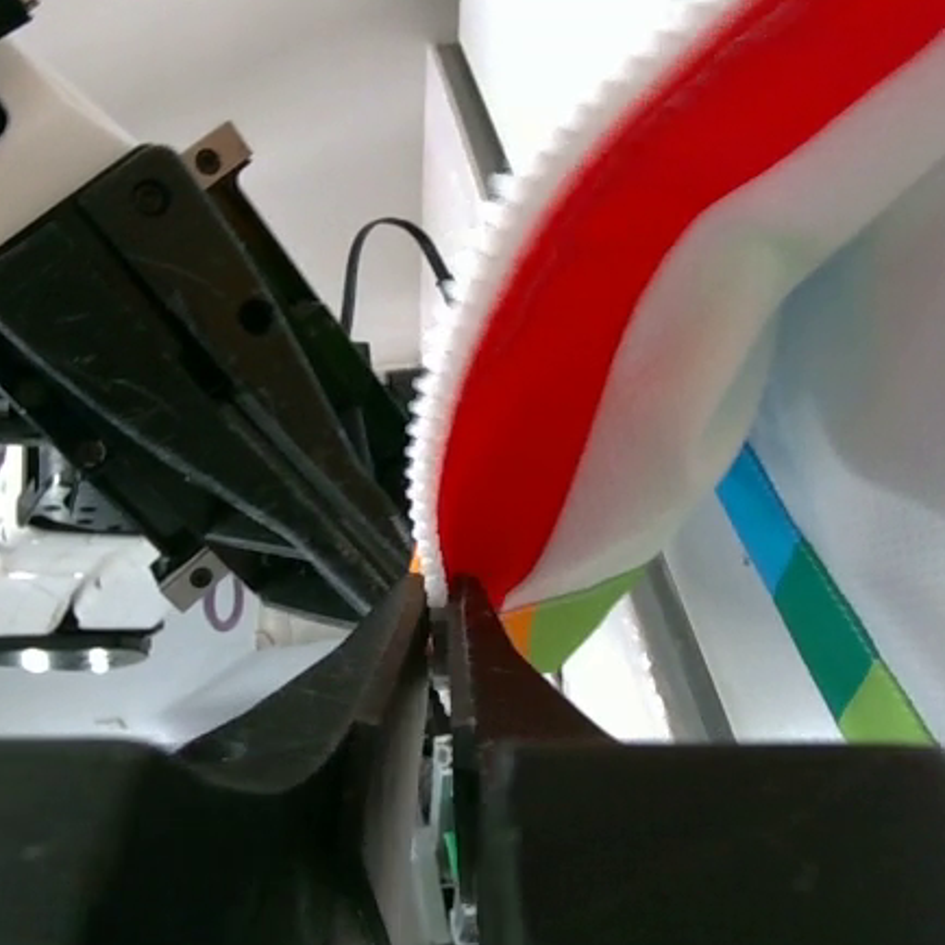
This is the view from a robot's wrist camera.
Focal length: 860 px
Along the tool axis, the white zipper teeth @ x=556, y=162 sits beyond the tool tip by 0.5 cm.
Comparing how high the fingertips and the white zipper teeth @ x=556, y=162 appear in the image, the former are lower.
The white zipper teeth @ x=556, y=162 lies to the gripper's right.
